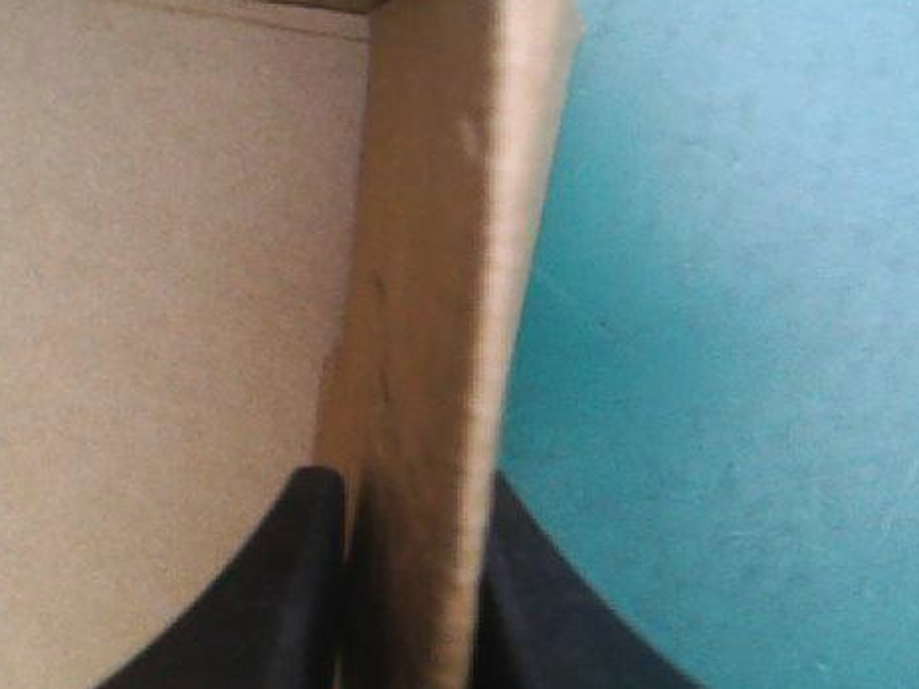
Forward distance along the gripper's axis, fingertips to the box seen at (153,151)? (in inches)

Roughly 2.3 inches ahead of the tips.

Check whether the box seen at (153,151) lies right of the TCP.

no

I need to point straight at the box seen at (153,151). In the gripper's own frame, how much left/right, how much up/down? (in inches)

It's 1.6 inches left and 1.4 inches up in the gripper's frame.

